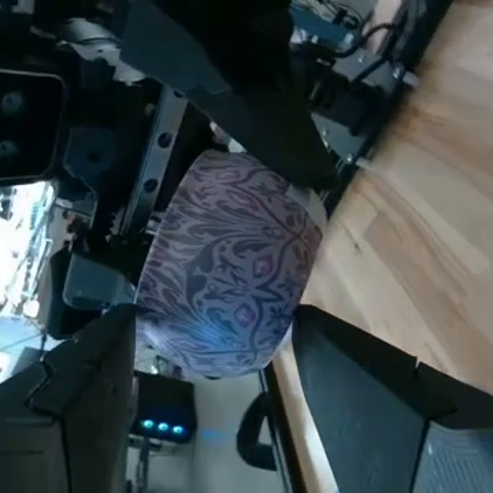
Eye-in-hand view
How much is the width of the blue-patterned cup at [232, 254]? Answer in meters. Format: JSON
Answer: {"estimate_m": 0.038}
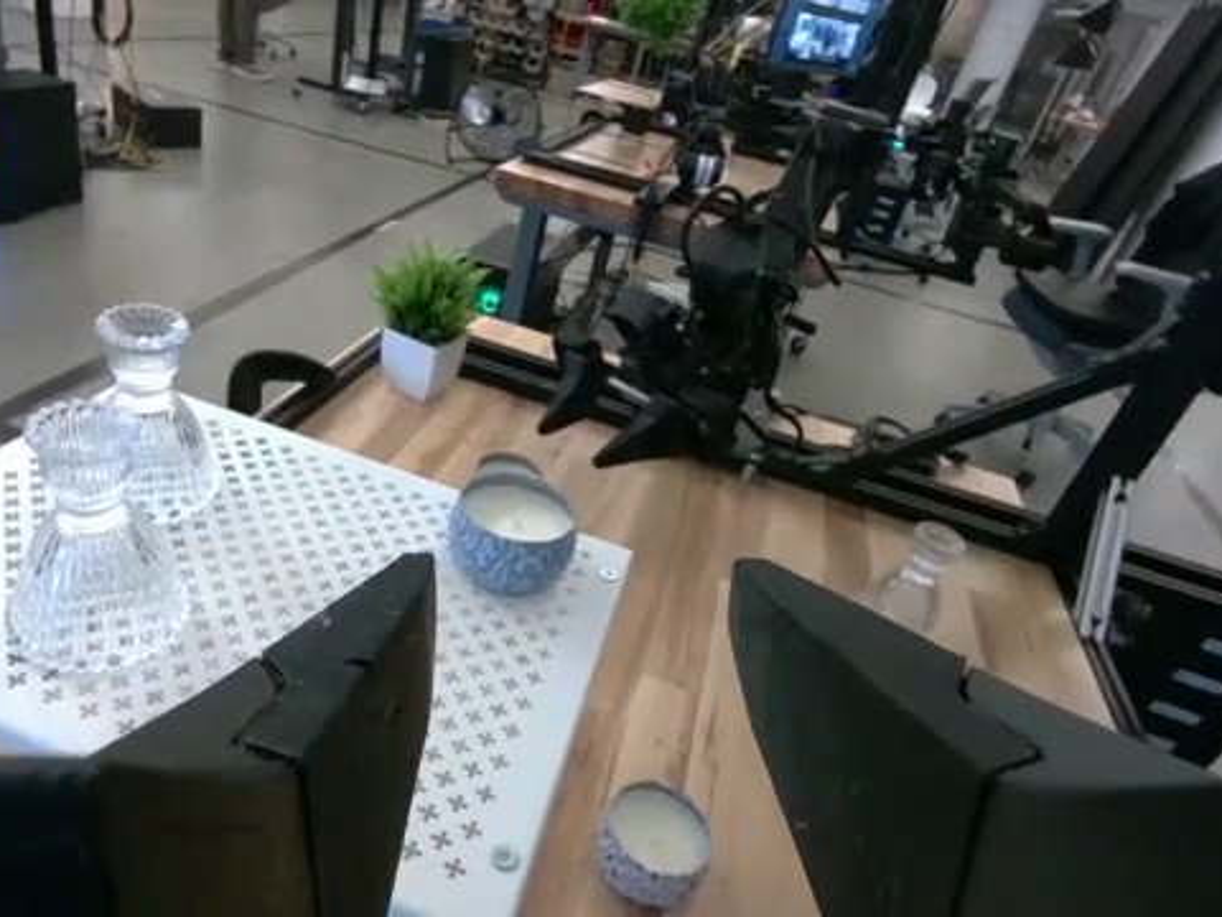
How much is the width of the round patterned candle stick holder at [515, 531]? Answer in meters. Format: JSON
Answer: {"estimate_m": 0.062}
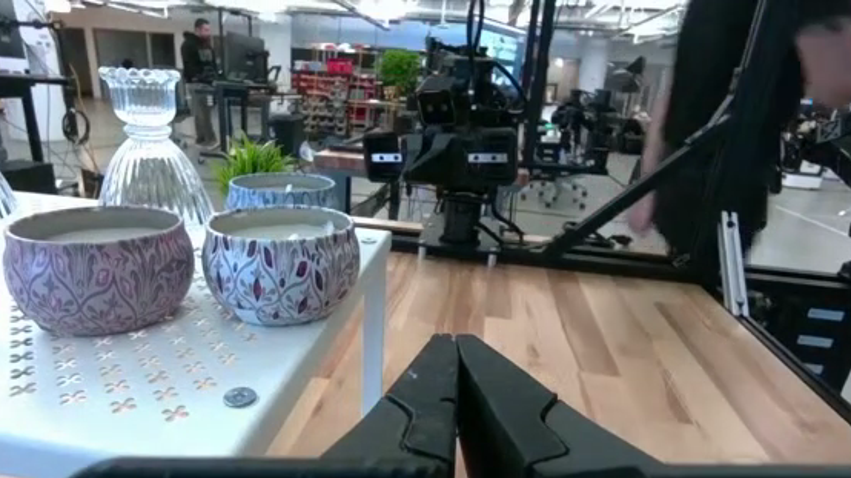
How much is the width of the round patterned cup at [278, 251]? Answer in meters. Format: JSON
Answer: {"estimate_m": 0.061}
